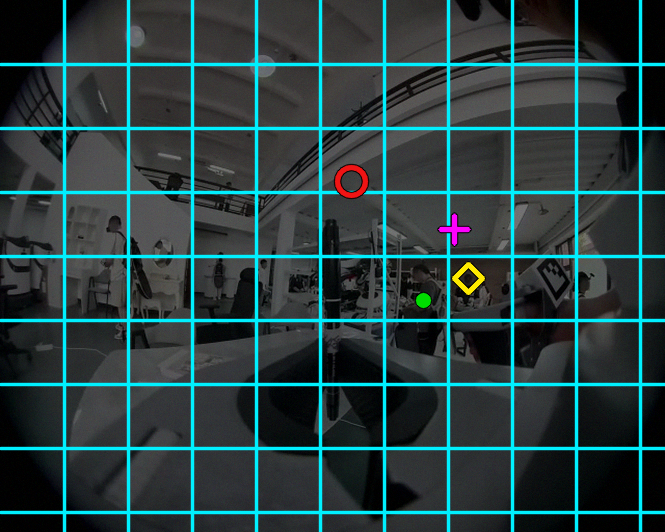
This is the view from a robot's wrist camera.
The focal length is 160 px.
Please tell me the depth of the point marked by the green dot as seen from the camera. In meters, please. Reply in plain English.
Close to 1.60 meters.
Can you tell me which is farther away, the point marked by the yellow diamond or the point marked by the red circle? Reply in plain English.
The point marked by the yellow diamond, it's more distant.
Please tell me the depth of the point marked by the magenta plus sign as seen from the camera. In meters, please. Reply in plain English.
3.59 meters.
